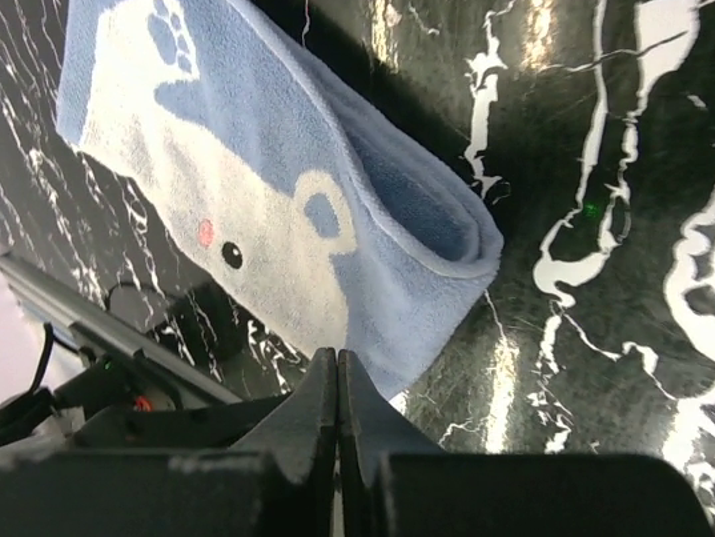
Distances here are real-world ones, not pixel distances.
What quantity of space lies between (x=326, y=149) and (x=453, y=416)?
13.8 cm

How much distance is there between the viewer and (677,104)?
0.134 metres

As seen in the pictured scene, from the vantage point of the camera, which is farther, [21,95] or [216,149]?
[21,95]

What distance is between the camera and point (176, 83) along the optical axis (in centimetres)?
22.7

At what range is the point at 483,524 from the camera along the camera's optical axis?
0.031 m

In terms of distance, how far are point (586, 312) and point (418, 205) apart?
6.7 cm

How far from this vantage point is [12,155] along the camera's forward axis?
17.83 inches

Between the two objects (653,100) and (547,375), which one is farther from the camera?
(547,375)

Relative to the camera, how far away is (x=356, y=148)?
0.182 meters

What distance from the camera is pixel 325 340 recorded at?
0.247 metres

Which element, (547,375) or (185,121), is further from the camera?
(185,121)

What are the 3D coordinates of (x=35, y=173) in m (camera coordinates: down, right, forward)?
(-0.081, -0.277, 0.441)

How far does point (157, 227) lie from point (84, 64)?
0.115 meters

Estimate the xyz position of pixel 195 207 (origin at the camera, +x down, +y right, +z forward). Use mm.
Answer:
(-30, -79, 254)

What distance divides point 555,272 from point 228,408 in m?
0.134

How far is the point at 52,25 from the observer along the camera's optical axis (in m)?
0.308

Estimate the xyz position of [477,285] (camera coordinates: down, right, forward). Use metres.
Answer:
(0.006, 0.038, 0.169)

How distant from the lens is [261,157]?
0.703ft

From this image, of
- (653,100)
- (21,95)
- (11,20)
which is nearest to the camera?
(653,100)

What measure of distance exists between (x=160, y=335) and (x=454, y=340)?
299 millimetres

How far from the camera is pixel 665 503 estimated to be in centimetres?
3.2

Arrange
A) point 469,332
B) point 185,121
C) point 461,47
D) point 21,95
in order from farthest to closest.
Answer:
point 21,95 > point 185,121 > point 469,332 > point 461,47

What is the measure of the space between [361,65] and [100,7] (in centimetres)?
13.3
